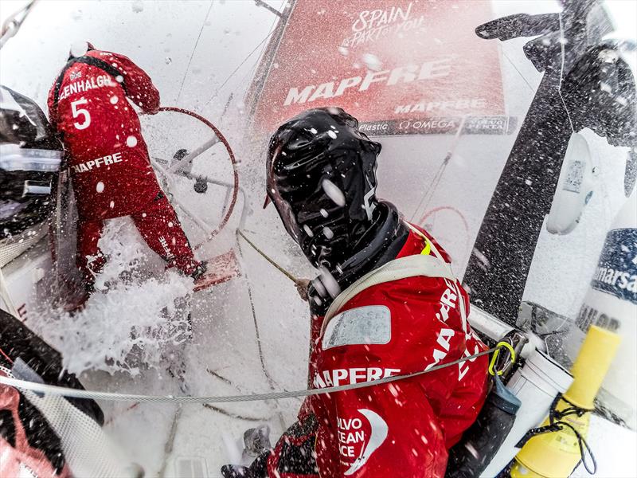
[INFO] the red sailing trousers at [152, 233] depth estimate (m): 3.2
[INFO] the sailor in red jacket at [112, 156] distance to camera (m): 3.0
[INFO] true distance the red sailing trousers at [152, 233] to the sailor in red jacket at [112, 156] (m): 0.5
